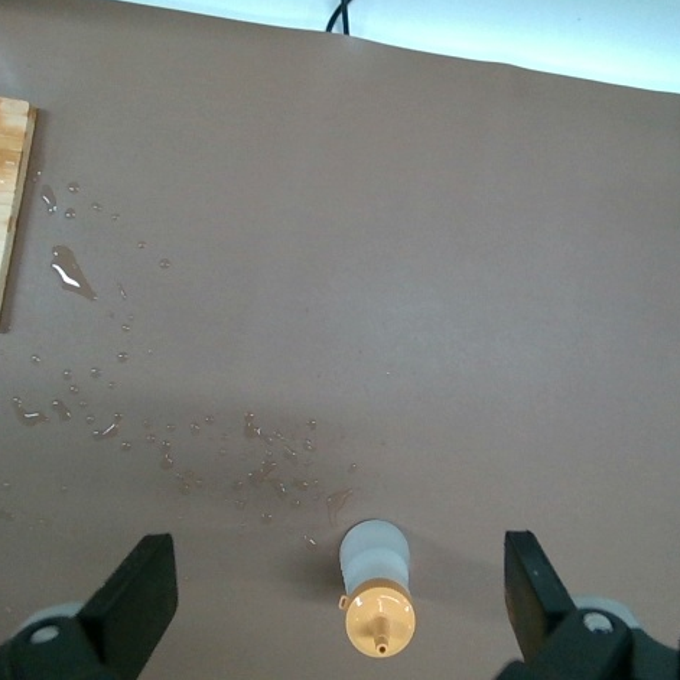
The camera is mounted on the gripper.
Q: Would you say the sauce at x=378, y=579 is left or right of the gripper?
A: Right
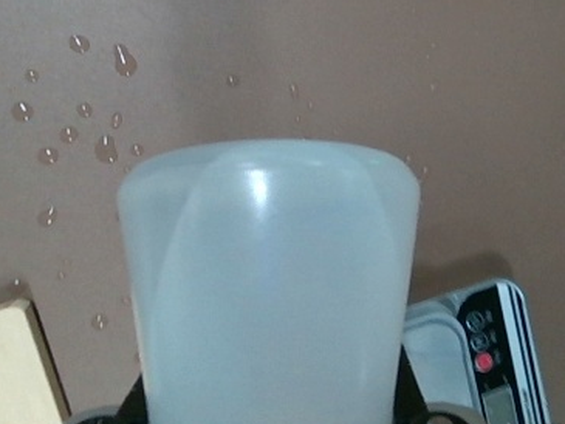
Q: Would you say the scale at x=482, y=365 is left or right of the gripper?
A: Right
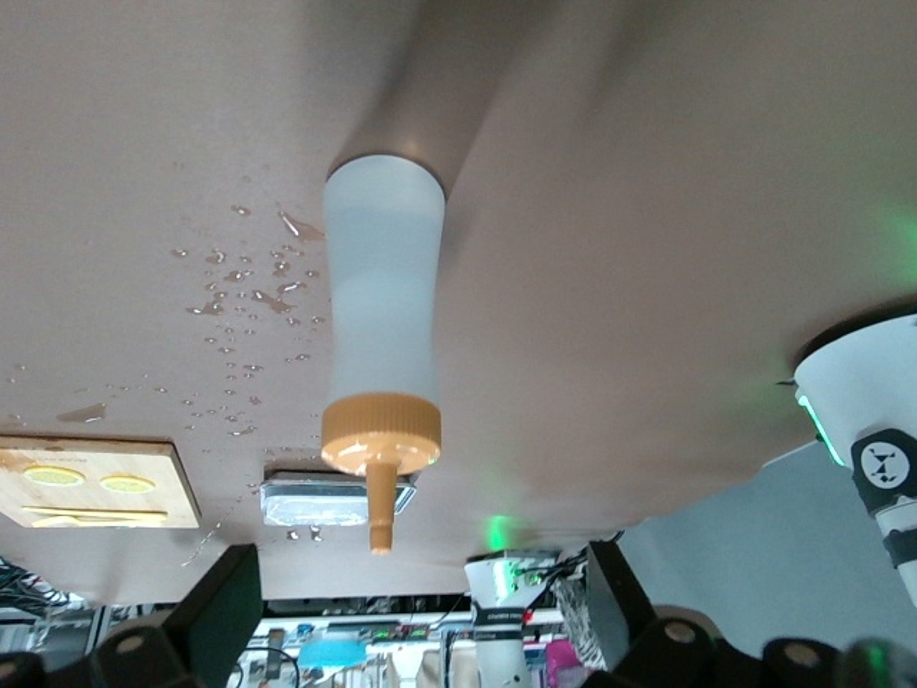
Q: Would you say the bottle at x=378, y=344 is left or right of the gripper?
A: Left
